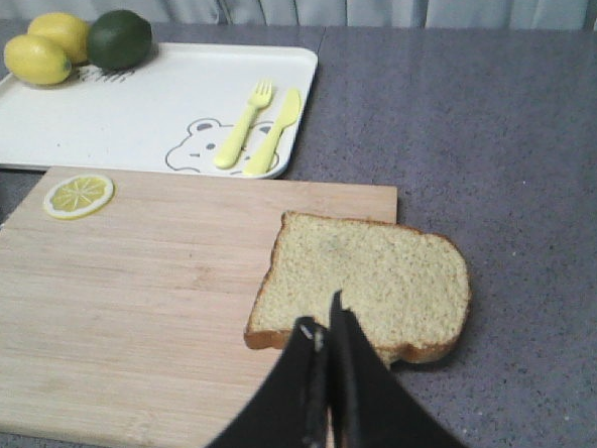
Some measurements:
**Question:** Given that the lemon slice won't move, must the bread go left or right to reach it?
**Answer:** left

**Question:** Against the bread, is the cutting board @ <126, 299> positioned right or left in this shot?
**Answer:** left

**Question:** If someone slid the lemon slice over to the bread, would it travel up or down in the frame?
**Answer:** down

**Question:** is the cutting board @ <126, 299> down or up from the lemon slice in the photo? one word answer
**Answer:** down

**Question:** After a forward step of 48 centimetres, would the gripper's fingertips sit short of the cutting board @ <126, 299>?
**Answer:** nope

